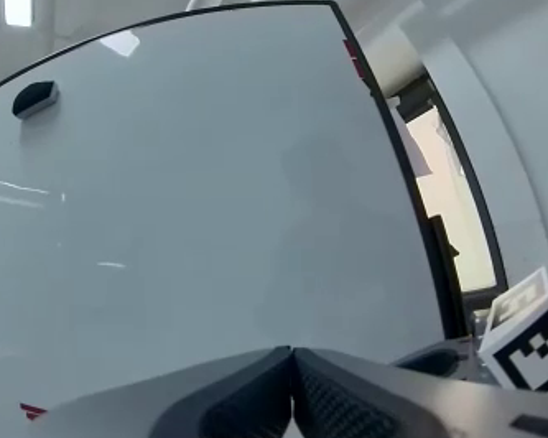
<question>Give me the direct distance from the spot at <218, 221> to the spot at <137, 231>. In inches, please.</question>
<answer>4.9</answer>
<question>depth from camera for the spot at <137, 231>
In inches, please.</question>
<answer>13.6</answer>
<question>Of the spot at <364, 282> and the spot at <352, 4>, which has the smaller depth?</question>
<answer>spot at <364, 282></answer>
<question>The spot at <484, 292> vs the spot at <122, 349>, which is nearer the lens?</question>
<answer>spot at <122, 349></answer>
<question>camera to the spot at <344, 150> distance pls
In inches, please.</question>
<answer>14.7</answer>
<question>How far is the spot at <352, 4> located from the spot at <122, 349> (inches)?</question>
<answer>47.0</answer>
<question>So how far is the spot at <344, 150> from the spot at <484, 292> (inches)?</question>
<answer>29.3</answer>
